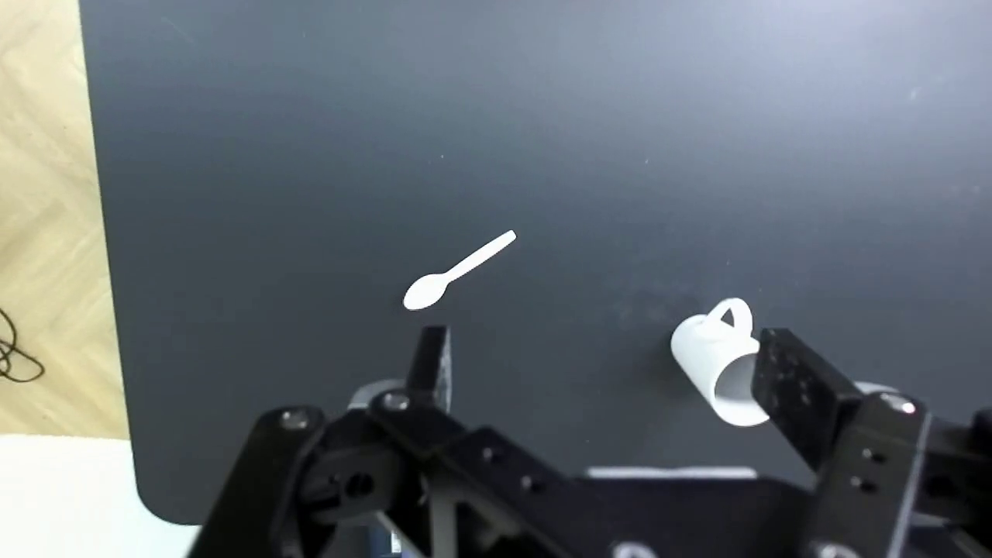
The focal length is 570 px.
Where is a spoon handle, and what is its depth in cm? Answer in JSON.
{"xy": [508, 237], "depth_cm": 64.0}
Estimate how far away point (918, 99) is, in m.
0.643
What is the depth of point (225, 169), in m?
0.596
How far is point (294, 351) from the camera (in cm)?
65.7
